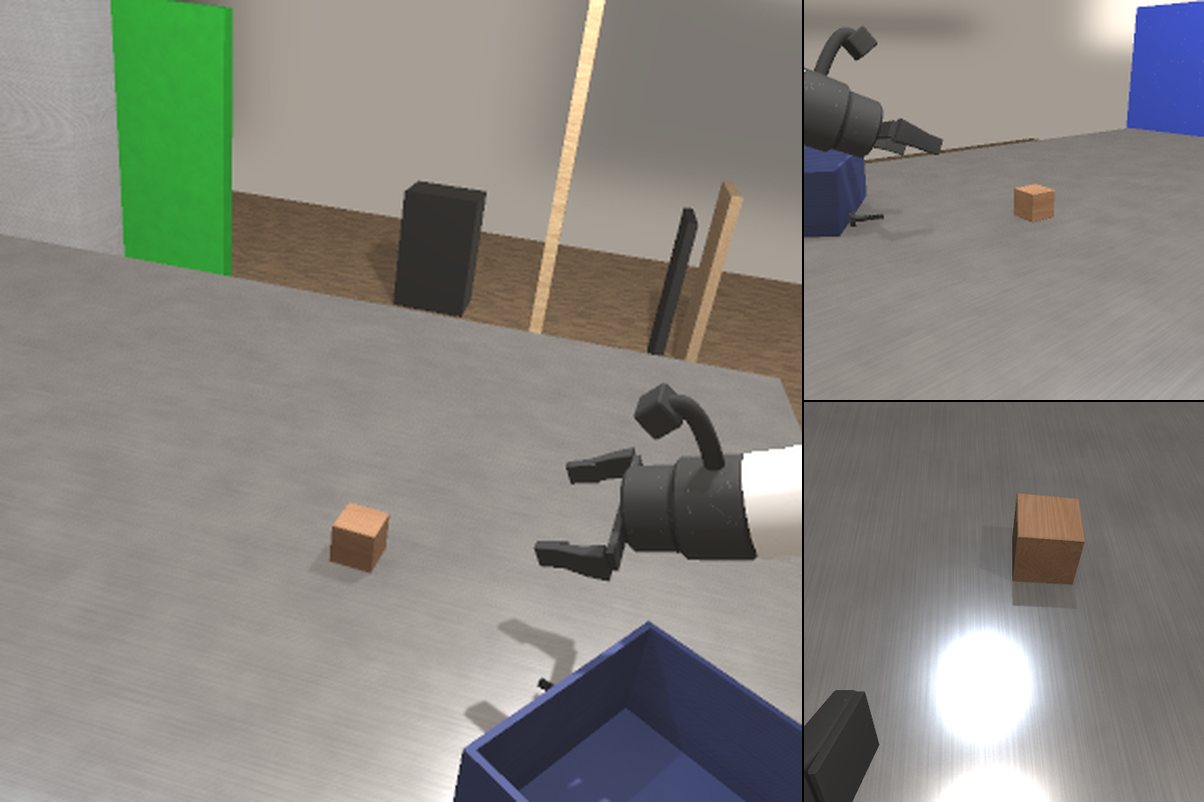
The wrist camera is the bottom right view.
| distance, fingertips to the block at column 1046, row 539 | 16.2 centimeters |
